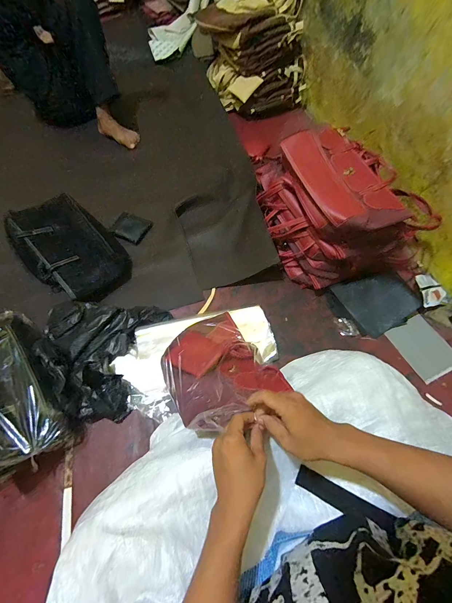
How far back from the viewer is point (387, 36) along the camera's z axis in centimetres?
84.3

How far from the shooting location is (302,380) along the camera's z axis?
0.556 metres

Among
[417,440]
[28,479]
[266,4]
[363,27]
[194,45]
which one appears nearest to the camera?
[417,440]

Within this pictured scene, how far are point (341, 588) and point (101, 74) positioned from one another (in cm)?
176.6

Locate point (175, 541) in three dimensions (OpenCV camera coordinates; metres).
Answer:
(-0.073, 0.344, 0.400)

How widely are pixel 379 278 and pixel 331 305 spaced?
15.3 cm

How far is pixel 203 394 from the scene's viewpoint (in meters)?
0.501

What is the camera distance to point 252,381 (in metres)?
0.513

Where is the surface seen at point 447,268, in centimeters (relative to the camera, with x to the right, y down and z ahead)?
(64.1, -9.4, 80.7)

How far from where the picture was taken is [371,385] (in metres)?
0.509

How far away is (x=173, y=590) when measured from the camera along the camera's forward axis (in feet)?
1.202

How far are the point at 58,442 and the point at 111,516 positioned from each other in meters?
0.291

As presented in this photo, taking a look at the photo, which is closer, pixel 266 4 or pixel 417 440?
pixel 417 440

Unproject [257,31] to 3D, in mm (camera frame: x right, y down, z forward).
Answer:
(136, -1147, 1187)

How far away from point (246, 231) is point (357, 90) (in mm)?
683

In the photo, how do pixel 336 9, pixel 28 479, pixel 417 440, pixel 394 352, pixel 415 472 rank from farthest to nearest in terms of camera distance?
pixel 336 9 → pixel 394 352 → pixel 28 479 → pixel 417 440 → pixel 415 472

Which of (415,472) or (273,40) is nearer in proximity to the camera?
(415,472)

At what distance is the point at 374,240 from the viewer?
747 mm

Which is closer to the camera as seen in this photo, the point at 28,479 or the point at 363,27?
the point at 28,479

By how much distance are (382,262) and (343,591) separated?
28.75 inches

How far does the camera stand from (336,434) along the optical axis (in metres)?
0.377

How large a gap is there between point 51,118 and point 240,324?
1346 mm

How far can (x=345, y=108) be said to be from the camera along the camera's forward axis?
1104 millimetres
